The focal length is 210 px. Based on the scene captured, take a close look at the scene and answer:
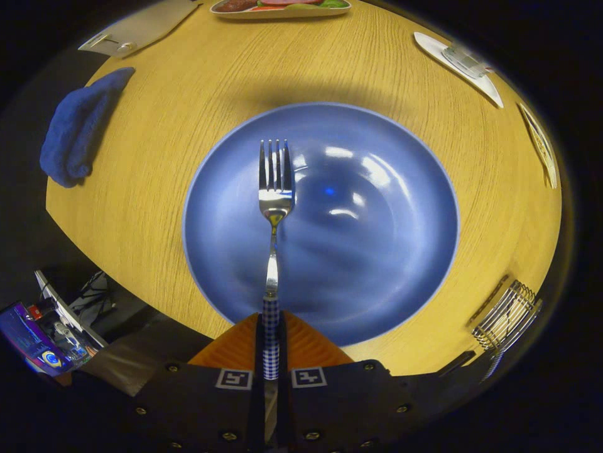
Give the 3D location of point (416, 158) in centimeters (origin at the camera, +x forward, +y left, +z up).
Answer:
(12.7, -8.6, 5.7)

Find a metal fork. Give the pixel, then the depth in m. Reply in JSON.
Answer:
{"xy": [274, 201], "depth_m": 0.139}

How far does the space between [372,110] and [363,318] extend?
0.201 m

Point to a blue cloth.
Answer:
(76, 128)

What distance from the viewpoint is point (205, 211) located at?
0.450 ft

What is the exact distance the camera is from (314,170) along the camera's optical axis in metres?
0.144

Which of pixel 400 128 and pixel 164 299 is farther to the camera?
pixel 164 299

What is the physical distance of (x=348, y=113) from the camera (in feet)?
0.389

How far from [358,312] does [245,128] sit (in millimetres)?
184

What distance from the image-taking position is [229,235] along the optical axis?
0.151 metres

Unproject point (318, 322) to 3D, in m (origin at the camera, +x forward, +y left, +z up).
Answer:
(0.162, -0.017, -0.095)

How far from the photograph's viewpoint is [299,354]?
8.4 centimetres

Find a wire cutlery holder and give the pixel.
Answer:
(506,314)

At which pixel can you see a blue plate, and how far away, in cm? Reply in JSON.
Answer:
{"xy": [394, 265], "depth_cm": 15.6}

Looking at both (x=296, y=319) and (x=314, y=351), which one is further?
(x=296, y=319)

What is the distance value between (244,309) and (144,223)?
0.469 feet

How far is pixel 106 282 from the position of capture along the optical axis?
2.893 feet

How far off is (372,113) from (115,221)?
0.282m

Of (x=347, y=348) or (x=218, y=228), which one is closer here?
(x=218, y=228)

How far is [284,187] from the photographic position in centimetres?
13.8

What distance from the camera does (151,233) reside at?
16.9 cm
